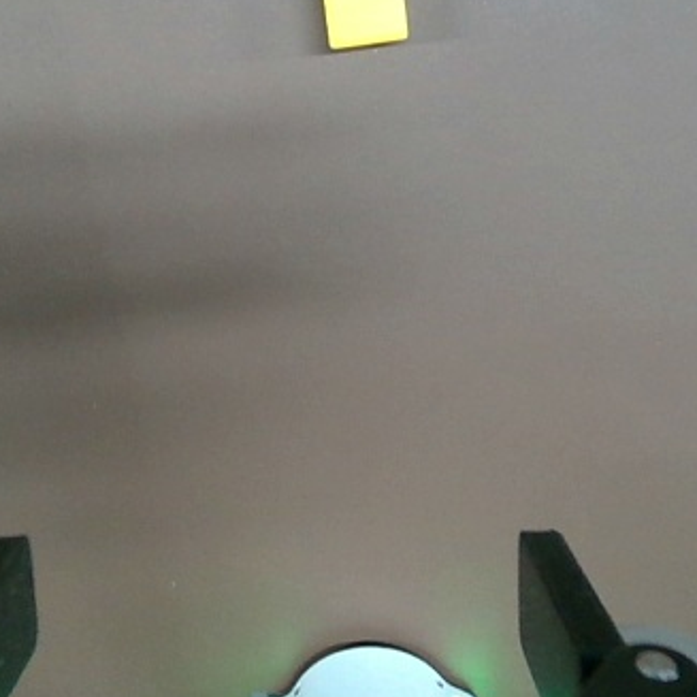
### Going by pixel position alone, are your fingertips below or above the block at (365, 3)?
Below.

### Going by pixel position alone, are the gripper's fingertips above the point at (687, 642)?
Yes.

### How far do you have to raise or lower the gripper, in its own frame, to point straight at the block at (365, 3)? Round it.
Up by 0.17 m.

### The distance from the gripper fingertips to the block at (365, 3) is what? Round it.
Approx. 0.42 m.

